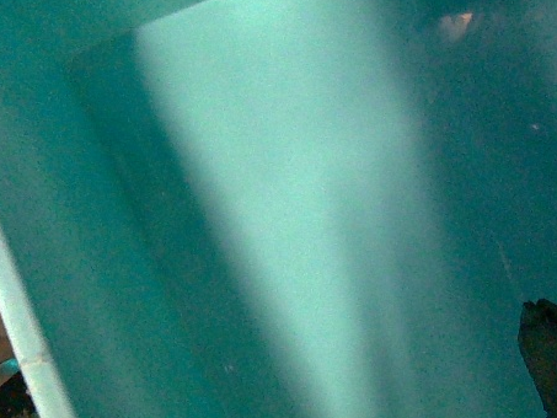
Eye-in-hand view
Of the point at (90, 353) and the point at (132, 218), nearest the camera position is the point at (90, 353).
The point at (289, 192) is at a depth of 18 cm.
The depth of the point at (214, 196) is 18 cm.
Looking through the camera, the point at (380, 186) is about 18 cm away.
